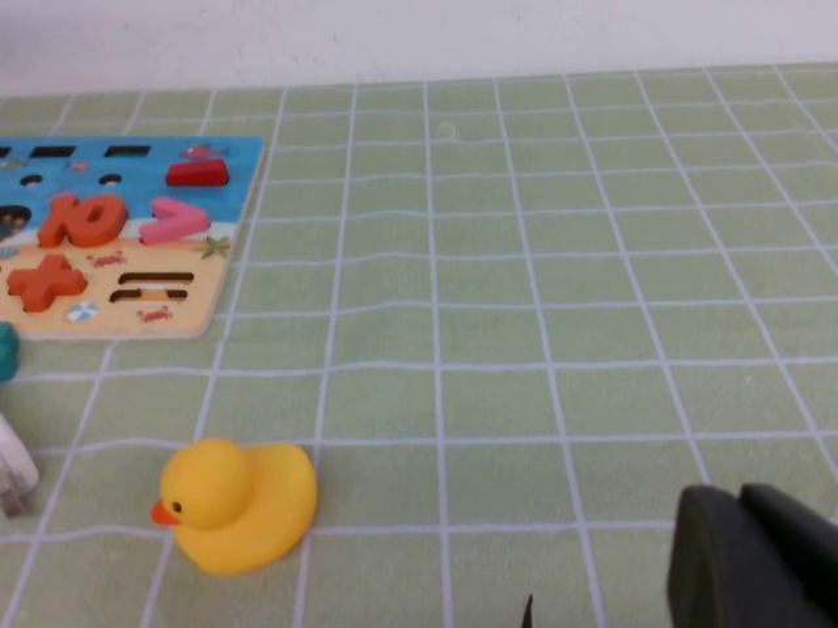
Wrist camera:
> The rubber duck less wide than 3 cm?
No
> what is distance of the rubber duck to the camera
In cm, please.
27.9 cm
